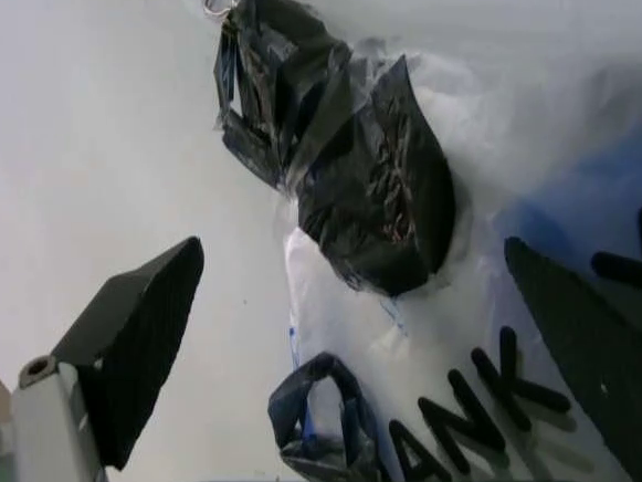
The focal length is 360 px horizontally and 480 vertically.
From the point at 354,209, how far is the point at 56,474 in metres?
0.113

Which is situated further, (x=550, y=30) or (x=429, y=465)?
(x=429, y=465)

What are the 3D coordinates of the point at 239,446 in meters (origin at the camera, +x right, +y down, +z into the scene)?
(-0.076, 0.142, 0.330)

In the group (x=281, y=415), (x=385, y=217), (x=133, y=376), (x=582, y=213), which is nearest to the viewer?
(x=133, y=376)

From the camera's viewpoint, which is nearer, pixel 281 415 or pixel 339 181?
pixel 339 181

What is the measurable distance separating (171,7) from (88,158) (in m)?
0.141

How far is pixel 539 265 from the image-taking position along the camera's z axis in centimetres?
10.3

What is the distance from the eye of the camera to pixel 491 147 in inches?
5.07

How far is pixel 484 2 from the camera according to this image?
133 mm

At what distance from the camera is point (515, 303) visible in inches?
5.06

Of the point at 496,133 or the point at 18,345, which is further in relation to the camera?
the point at 18,345

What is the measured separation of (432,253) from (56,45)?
0.928ft

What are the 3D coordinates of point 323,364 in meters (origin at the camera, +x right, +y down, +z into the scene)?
(0.001, 0.047, 0.183)

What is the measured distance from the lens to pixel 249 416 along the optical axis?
1.001 feet

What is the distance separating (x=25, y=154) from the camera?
1.059 feet

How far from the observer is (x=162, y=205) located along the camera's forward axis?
261mm

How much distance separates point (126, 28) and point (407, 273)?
203mm

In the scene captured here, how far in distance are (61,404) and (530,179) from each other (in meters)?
0.139

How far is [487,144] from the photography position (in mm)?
129

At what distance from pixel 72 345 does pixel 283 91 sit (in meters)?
0.101

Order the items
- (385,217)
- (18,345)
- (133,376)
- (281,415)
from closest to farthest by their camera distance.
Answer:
(133,376)
(385,217)
(281,415)
(18,345)

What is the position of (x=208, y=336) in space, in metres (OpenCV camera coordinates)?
(-0.093, 0.059, 0.291)

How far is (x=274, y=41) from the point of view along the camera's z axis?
0.489 ft
